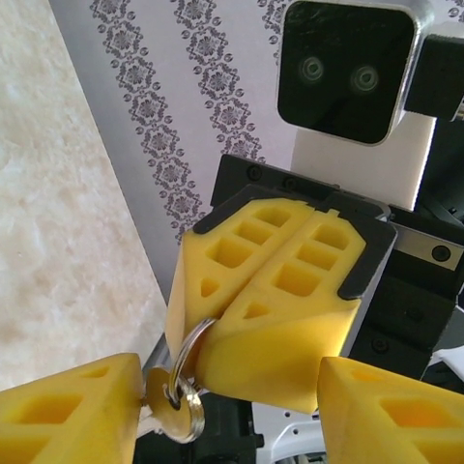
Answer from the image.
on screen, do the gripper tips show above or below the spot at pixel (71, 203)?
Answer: below
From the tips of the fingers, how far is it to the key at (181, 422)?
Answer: 0.7 in
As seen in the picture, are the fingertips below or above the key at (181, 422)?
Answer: above
